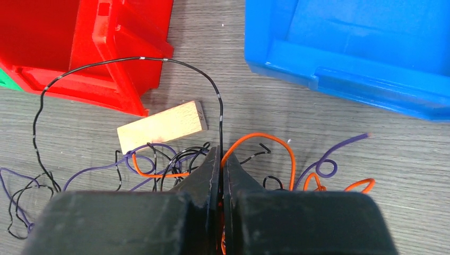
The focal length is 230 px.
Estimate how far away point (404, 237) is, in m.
0.155
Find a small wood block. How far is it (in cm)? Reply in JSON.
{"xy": [179, 122], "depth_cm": 18.1}
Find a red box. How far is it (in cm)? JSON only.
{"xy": [61, 34], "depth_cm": 21.5}
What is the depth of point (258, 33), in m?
0.109
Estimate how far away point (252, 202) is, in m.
0.034
